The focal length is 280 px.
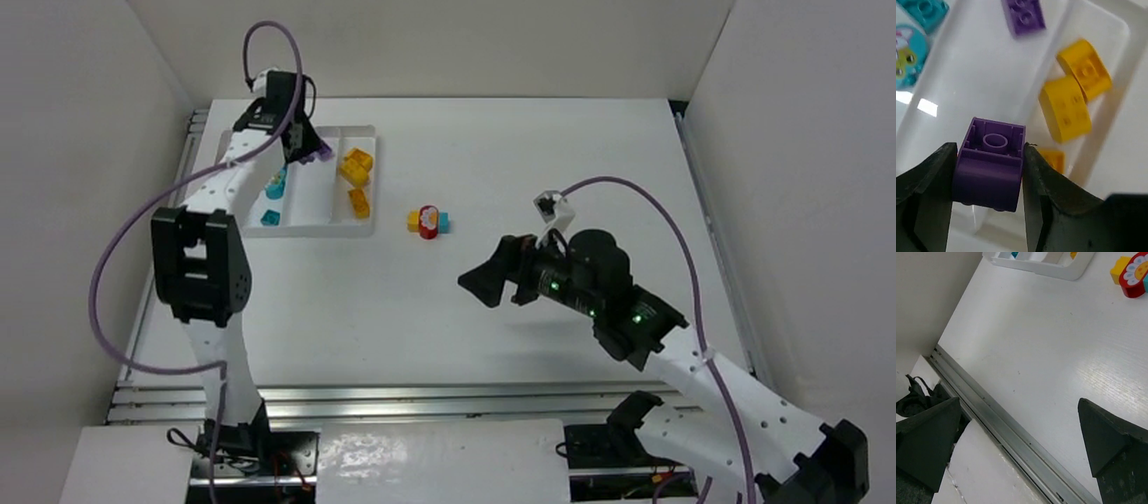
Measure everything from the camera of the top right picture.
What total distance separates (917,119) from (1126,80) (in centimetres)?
21.6

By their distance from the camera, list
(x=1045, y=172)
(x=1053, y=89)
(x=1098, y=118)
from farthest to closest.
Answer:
(x=1098, y=118)
(x=1053, y=89)
(x=1045, y=172)

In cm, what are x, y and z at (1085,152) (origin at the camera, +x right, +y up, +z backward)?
(6.7, -2.8, -30.6)

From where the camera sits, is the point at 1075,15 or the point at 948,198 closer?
the point at 948,198

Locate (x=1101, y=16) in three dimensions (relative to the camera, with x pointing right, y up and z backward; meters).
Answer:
(0.085, 0.118, -0.307)

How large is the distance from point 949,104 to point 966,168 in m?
0.165

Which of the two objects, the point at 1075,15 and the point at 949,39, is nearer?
the point at 949,39

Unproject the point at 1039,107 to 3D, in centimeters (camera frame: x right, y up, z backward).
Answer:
(1.7, 1.9, -29.8)

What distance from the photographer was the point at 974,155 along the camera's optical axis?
13.4 cm

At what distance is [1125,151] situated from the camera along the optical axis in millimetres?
330

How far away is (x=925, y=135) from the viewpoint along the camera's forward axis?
0.911ft

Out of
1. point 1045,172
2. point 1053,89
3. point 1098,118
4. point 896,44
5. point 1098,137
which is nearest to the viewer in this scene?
point 1045,172

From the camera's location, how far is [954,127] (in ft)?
0.929

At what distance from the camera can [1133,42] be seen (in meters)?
0.317

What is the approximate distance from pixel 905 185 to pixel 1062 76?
0.784ft

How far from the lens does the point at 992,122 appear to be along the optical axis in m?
0.161

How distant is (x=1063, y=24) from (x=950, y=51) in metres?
0.119

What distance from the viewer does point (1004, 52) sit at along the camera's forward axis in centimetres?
28.7

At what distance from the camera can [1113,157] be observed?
12.90 inches

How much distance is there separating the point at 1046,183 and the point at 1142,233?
61 millimetres

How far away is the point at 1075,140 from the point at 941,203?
0.224 meters

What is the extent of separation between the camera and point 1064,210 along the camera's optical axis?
0.216 feet

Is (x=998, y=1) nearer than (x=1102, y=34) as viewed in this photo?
Yes
